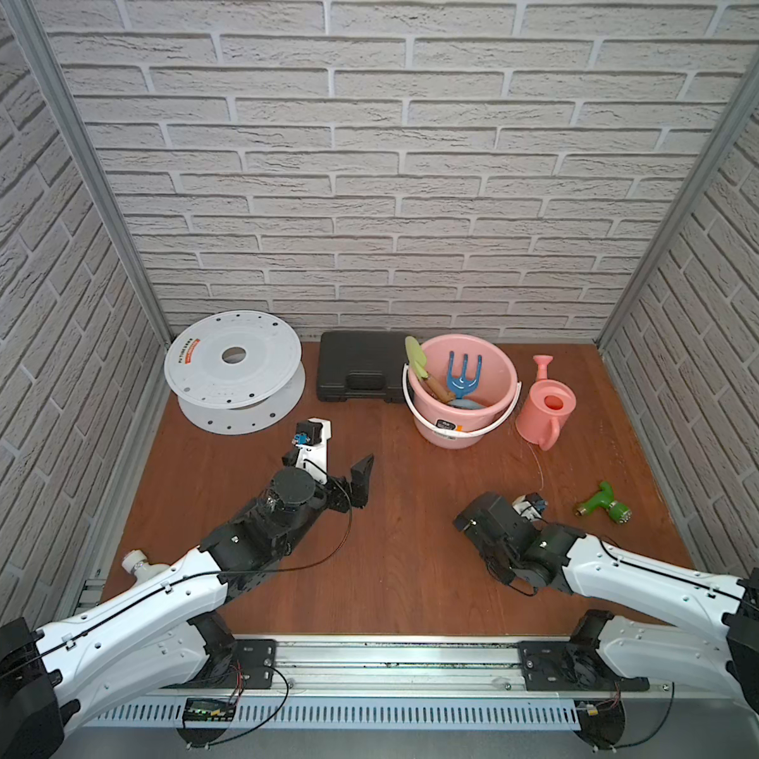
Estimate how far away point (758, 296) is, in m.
0.778
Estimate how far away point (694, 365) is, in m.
0.932
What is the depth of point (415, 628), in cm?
79.8
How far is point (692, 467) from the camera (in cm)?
93.5
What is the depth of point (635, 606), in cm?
53.2
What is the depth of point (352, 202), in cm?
96.6
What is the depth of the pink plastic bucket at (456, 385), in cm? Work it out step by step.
Endpoints: (415, 426), (497, 344)
Real size ≈ 24.7 cm
Size in the image = sqrt((497 - 415)^2 + (426 - 344)^2) = 116 px
Focal length ≈ 460 px
Distance = focal length * real size / size in the image = 460 * 24.7 / 116 = 97.9 cm
